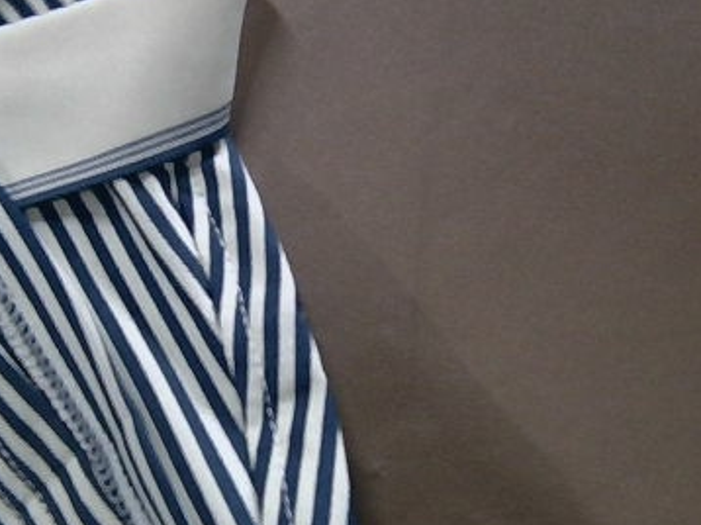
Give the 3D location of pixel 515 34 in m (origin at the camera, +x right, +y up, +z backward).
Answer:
(0.036, 0.049, -0.206)

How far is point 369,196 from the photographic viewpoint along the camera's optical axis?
199mm

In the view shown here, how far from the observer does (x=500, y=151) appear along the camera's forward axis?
20.1 cm

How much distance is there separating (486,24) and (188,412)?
106 millimetres

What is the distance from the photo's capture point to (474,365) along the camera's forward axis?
7.58 inches

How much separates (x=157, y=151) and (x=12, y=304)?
4.5 centimetres

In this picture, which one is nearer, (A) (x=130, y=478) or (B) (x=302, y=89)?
(A) (x=130, y=478)

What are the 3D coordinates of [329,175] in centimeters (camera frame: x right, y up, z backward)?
(-0.5, 1.9, -20.1)

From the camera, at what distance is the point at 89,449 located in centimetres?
18.4

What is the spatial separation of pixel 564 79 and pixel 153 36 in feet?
0.291

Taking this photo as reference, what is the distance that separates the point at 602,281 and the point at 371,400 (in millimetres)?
54

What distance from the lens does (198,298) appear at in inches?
7.36

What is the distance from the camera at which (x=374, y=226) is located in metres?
0.198

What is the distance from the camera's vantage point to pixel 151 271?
0.623 ft

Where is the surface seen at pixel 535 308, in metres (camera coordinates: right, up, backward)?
(0.038, -0.010, -0.195)

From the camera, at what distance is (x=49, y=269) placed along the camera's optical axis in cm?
18.9

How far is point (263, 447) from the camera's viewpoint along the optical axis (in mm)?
180

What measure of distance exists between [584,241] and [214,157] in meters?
0.081

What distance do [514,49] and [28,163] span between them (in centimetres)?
10.9
